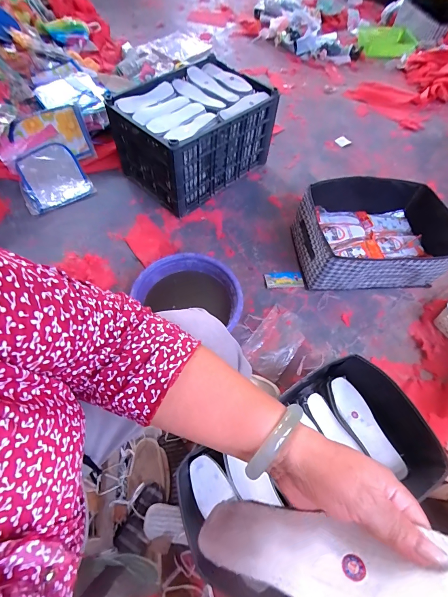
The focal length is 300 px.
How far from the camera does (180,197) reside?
1.013m

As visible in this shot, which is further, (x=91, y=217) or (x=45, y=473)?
(x=91, y=217)

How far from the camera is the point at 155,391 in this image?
271mm

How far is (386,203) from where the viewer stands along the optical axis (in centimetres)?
106.3

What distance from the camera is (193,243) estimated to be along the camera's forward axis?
103.4 centimetres

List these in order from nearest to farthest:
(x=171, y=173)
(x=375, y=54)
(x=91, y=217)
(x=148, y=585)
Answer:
1. (x=148, y=585)
2. (x=171, y=173)
3. (x=91, y=217)
4. (x=375, y=54)

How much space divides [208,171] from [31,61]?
3.801ft

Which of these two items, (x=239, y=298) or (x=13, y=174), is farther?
(x=13, y=174)

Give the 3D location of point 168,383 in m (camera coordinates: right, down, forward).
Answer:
(-0.049, 0.075, 0.269)

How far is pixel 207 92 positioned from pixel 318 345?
0.974 meters

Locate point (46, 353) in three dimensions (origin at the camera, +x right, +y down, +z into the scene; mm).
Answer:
(-135, 42, 231)

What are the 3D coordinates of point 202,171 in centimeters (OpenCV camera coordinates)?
(-7.3, -43.1, 102.9)

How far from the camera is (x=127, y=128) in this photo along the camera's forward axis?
1.002 meters

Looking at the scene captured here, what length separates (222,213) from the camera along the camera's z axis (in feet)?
3.713

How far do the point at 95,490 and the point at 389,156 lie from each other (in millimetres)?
1635

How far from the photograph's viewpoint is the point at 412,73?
1.746 m

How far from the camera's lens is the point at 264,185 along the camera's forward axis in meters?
1.222

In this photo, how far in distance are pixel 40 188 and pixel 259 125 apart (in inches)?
34.88

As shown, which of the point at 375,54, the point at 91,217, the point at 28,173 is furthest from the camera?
the point at 375,54

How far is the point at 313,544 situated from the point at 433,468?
0.530m

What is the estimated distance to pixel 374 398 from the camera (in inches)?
28.11

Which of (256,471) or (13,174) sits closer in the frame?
(256,471)

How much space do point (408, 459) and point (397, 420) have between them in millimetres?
80
